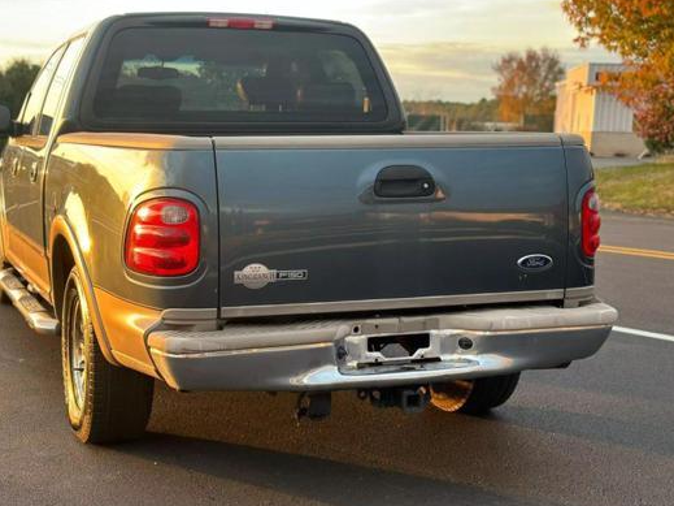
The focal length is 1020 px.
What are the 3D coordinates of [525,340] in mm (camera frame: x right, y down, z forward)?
(793, 367, 4322)

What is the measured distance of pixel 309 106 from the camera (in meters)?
5.95

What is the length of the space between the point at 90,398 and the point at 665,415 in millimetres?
3071

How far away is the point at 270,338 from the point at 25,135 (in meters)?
3.43

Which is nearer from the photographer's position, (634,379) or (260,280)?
(260,280)

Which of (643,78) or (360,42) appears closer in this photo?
(360,42)

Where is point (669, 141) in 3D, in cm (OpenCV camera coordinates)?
(947, -318, 2928)

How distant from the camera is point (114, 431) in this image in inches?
188

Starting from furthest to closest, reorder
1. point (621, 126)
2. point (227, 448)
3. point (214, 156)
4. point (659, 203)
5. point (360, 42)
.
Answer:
point (621, 126) > point (659, 203) > point (360, 42) > point (227, 448) > point (214, 156)

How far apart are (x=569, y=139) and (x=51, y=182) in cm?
269

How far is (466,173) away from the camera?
168 inches

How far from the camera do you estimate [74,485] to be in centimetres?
437

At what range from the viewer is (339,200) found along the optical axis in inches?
161

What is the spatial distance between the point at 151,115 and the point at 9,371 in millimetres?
1955

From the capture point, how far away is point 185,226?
3.92 metres

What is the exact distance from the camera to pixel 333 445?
4953 millimetres

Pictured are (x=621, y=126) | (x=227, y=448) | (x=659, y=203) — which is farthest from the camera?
(x=621, y=126)

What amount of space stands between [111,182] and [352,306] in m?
1.14

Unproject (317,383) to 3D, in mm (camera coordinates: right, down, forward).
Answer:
(-77, 513, 4026)

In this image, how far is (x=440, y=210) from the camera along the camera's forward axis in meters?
4.23

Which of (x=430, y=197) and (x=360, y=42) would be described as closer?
(x=430, y=197)

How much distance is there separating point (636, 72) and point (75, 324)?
67.4 ft

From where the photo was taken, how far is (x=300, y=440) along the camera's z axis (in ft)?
16.5
